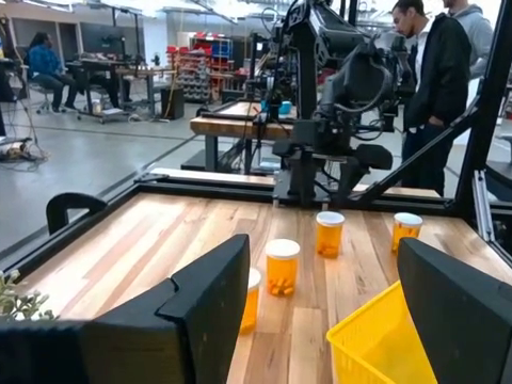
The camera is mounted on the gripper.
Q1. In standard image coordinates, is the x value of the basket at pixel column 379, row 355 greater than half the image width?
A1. yes

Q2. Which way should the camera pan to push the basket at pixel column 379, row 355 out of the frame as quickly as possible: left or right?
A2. left

